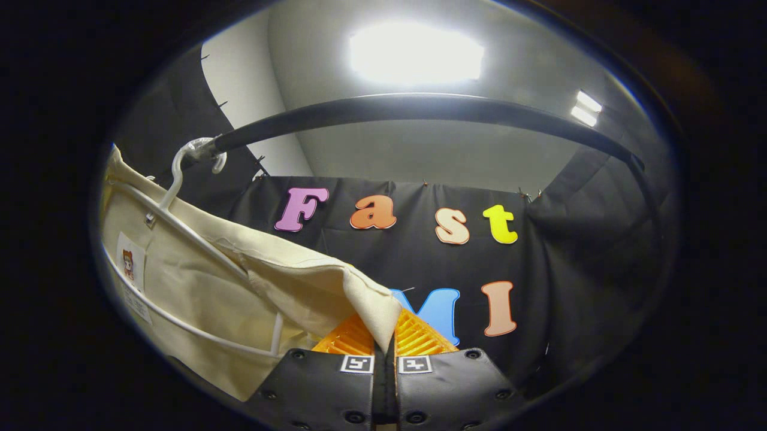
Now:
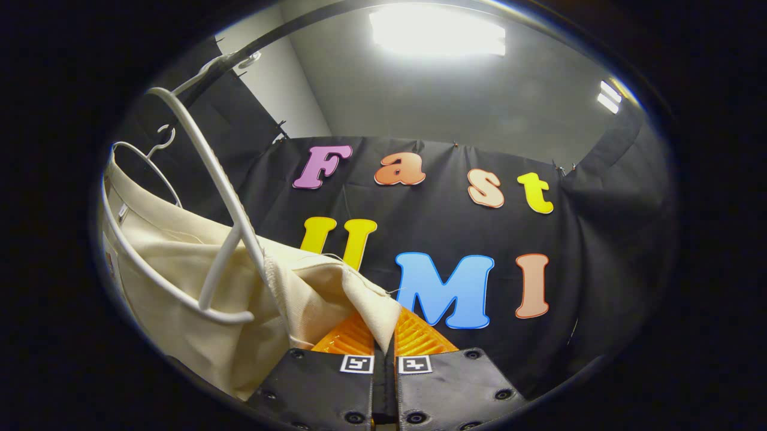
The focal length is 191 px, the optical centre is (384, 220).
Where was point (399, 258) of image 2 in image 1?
hidden
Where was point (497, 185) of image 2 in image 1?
[463, 222]
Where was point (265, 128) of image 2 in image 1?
[245, 164]
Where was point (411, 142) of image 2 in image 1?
[384, 183]
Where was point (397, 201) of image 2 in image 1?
[371, 244]
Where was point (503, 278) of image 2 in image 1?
[469, 306]
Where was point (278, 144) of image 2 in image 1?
[258, 182]
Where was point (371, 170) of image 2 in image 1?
[346, 214]
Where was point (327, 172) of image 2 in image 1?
[306, 216]
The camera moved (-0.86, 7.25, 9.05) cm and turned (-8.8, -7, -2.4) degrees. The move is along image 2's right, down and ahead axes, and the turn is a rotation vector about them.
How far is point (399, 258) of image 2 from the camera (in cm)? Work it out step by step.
Match in image 1: hidden, so can't triangulate
Depth: about 62.3 cm
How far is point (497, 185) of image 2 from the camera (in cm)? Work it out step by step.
Match in image 1: (463, 222)
Lens distortion: too large to triangulate
Depth: about 73.5 cm
